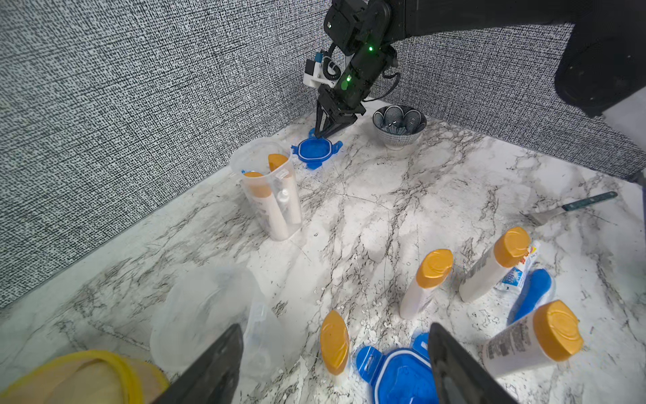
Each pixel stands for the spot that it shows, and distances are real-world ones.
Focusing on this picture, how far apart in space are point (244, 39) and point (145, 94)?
8.26 inches

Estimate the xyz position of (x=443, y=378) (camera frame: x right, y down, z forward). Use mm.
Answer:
(38, 54, 75)

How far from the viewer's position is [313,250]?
0.354m

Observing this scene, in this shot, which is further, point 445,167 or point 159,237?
point 445,167

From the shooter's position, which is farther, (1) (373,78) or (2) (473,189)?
(2) (473,189)

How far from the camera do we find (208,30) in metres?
0.401

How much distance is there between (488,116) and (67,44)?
798 millimetres

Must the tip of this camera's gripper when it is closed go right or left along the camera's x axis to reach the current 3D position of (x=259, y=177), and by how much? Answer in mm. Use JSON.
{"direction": "left", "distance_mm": 84}

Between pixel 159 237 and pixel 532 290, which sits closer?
pixel 532 290

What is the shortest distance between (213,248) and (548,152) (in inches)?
29.74

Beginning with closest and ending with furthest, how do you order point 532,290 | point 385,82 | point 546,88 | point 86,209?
point 532,290, point 86,209, point 546,88, point 385,82

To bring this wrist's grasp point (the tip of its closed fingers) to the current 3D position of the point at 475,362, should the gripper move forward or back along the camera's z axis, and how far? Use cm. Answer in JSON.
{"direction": "back", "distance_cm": 2.8}

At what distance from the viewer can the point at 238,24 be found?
1.425 ft

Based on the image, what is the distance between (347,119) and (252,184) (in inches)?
10.25

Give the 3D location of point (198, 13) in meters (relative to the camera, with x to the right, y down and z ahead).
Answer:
(-0.224, -0.303, 0.380)

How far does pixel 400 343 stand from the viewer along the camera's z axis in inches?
10.83

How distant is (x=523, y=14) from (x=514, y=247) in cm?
22.4

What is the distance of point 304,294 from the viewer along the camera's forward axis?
1.028 feet

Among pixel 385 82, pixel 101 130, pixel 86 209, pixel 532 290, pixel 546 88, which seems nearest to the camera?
pixel 532 290

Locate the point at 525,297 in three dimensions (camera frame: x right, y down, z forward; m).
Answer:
(0.259, 0.114, 0.299)

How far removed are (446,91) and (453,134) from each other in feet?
0.481

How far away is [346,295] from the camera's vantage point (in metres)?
0.311

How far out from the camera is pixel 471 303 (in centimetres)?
30.1

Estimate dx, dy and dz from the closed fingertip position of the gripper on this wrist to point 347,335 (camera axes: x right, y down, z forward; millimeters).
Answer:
(13, 47, 87)

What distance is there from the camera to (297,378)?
0.839 feet

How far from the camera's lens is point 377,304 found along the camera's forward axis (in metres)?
0.304

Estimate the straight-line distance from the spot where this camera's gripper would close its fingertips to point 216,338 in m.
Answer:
0.164
